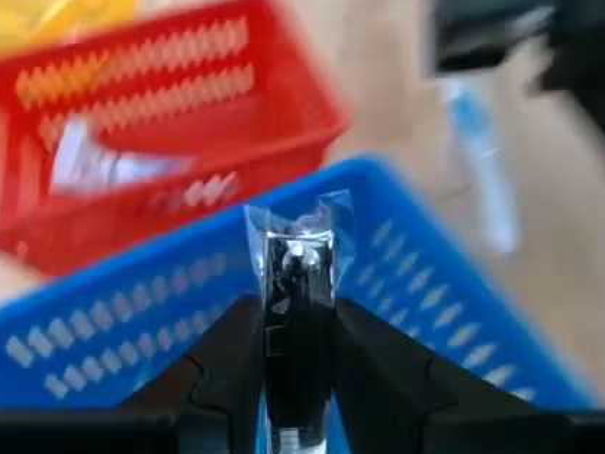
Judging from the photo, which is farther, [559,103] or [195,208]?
[559,103]

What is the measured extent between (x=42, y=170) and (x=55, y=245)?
79mm

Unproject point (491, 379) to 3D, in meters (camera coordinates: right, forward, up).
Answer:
(0.054, 0.141, -0.044)

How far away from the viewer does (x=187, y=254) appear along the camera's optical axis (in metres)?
0.145

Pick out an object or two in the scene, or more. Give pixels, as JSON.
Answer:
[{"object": "small clear-wrapped packet", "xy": [296, 285]}]

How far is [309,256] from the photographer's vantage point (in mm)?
94

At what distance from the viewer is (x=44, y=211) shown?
15.7cm

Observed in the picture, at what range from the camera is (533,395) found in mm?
126

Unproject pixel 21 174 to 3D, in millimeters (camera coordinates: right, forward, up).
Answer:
(-133, 210, 25)

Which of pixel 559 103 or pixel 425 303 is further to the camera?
pixel 559 103

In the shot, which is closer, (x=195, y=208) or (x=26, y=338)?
(x=26, y=338)

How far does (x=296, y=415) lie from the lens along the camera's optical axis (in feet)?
0.320

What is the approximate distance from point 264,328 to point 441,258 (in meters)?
0.075

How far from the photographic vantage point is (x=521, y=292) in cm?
19.5

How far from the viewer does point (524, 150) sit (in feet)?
0.793

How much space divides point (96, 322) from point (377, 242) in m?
0.099

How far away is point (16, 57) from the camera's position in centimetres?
21.1

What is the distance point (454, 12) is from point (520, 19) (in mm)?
23
